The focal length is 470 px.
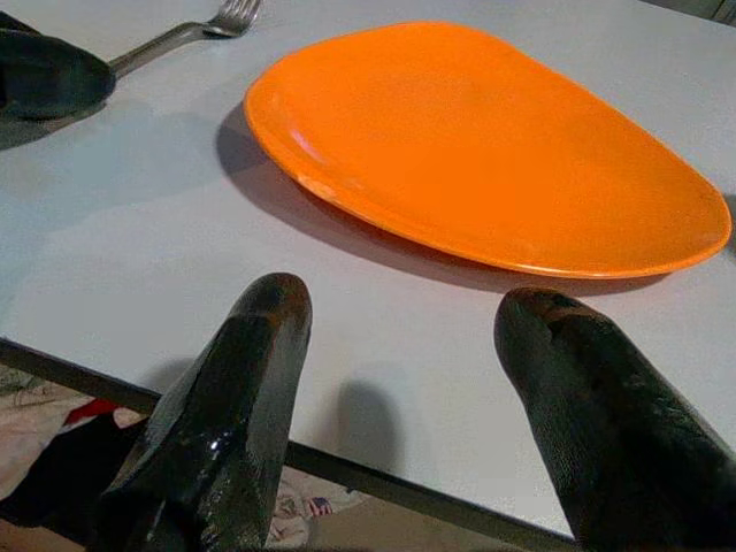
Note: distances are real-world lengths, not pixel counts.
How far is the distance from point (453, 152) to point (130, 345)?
6.48 inches

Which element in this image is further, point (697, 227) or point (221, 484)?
point (697, 227)

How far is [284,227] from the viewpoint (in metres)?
0.17

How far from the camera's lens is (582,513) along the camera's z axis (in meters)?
0.07

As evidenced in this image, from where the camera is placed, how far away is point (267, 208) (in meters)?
0.18

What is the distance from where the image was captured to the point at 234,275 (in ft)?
0.50

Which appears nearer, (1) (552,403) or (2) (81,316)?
(1) (552,403)

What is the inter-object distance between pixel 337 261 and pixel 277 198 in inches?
1.51

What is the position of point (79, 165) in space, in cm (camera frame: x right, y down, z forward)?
(-10.8, -4.1, 17.5)

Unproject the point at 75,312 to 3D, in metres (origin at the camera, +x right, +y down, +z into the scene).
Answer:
(-0.084, 0.011, 0.134)

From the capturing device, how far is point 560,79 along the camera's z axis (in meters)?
0.29

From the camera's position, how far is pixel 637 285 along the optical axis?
7.26 inches

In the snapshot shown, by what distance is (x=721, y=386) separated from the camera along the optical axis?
0.508 ft

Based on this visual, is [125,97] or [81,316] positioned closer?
[81,316]

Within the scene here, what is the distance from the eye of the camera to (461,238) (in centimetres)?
17.4

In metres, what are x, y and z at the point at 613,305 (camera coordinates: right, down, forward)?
(0.093, 0.012, 0.175)

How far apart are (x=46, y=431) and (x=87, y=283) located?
22.03 inches

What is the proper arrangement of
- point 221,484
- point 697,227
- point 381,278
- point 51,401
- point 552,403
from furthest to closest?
point 51,401 > point 697,227 > point 381,278 > point 552,403 > point 221,484

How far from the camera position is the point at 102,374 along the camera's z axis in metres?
0.12

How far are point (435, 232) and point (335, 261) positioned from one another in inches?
1.52

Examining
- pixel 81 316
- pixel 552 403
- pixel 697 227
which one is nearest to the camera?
pixel 552 403

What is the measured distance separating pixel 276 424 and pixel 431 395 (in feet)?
0.23

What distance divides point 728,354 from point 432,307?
0.355 ft
